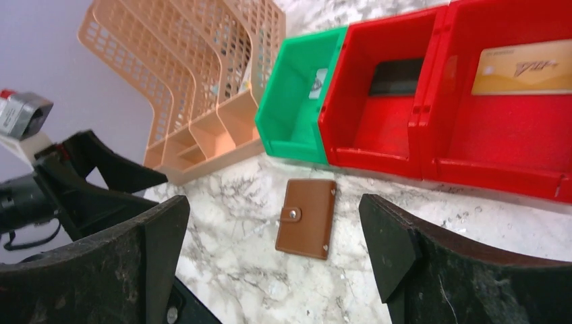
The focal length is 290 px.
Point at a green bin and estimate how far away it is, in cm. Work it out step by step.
Location: (301, 77)
Edge pixels: (288, 158), (306, 35)
Span in the image = √((306 − 288)² + (158 − 35)²) = 124 px
Real span ≈ 18.4 cm
Depth = focal length × real span ÷ span in the image = 290 × 18.4 ÷ 124 = 43.0 cm
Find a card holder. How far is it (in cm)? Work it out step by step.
Location: (306, 214)
Edge pixels: (300, 255), (312, 179)
Span in the image = √((312 − 300)² + (255 − 179)²) = 77 px
Real span ≈ 10.3 cm
Depth = focal length × real span ÷ span in the image = 290 × 10.3 ÷ 77 = 38.8 cm
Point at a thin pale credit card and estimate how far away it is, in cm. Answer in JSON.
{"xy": [527, 69], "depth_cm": 29.8}
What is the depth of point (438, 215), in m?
0.311
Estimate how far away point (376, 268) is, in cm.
12.8
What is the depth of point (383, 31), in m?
0.357
